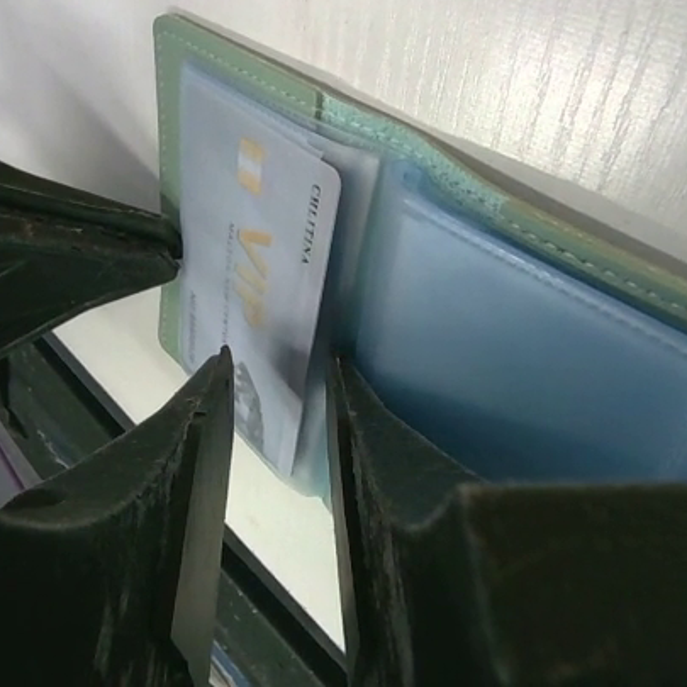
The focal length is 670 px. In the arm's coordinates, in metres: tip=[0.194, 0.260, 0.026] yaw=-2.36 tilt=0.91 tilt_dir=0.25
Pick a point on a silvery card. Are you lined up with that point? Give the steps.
Silvery card: pixel (260, 255)
Going straight down, the gripper lands at: (290, 365)
Offset right in the image: about -0.011 m
Offset up in the image: about 0.023 m
Image right, in the arm's axes = (cos(yaw), sin(yaw)) = (cos(-2.36), sin(-2.36)) = (-0.710, -0.704)
Image up, in the arm's axes = (-sin(yaw), cos(yaw)) = (0.704, -0.710)
Move = offset right * image right + offset up * image up = -0.011 * (-0.710, -0.704) + 0.023 * (0.704, -0.710) = (0.024, -0.009) m
New position = tip + move = (0.194, 0.260) + (0.024, -0.009) = (0.218, 0.251) m
Distance to move = sqrt(0.024^2 + (-0.009)^2) = 0.026 m
Lined up (within 0.02 m)? 0.026 >= 0.02, so no
